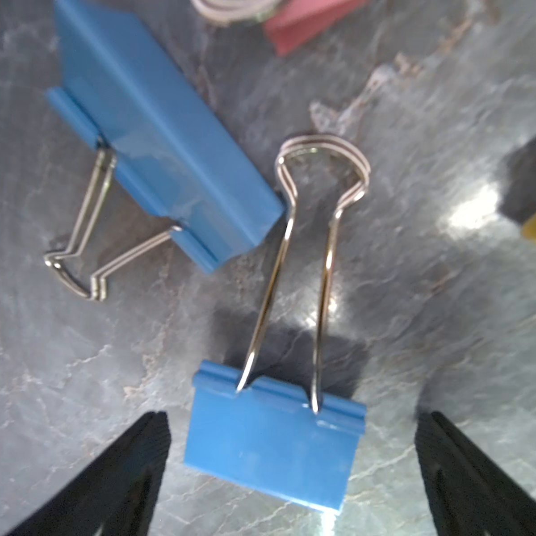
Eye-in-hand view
[request] Q: how far are the fingertips from the blue binder clip near column 270, row 449?
[reply] 8 mm
